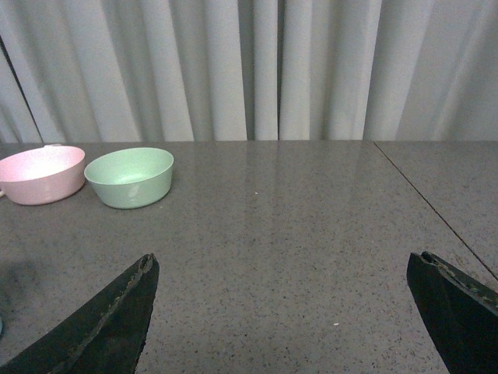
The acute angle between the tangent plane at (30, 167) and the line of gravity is 28°.
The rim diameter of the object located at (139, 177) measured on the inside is 115 millimeters.
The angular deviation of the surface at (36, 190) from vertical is 13°.
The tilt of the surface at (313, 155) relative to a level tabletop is 0°.
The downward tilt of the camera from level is 29°.
